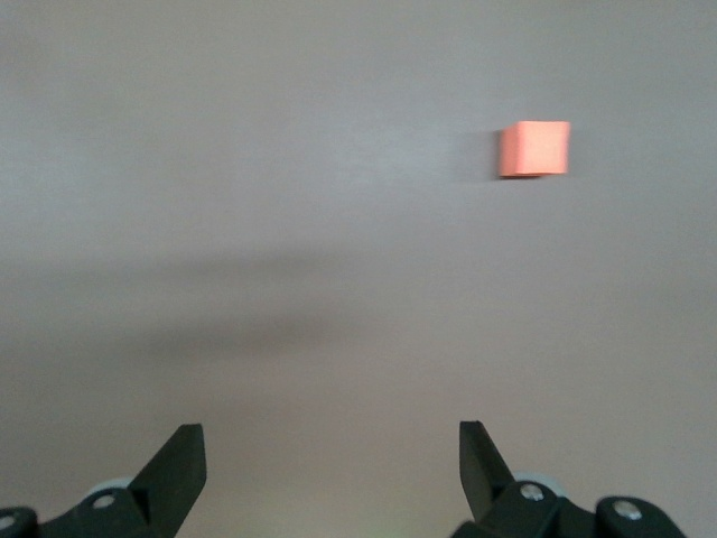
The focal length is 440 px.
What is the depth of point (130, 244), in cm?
57.2
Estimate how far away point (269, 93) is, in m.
0.547
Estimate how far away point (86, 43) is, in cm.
52.4
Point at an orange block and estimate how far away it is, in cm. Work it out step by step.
Position in the image: (534, 149)
Endpoints: (499, 149), (568, 149)
Apparent span = 568 - 499 = 69 px
True span ≈ 8.6 cm
Depth = focal length · true span / apparent span = 440 · 8.6 / 69 = 54.8 cm
